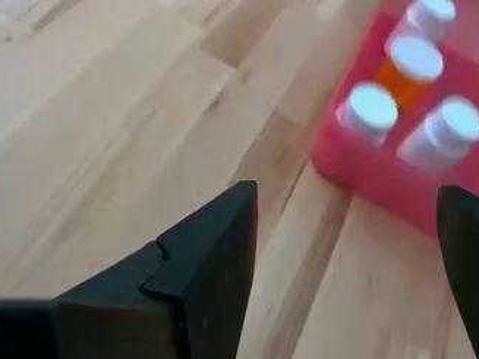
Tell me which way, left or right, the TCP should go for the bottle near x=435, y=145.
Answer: right
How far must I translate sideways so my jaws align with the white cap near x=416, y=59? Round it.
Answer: right 3 in
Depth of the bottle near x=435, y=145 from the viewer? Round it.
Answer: 14 in
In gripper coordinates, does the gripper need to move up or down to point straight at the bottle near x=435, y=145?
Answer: down
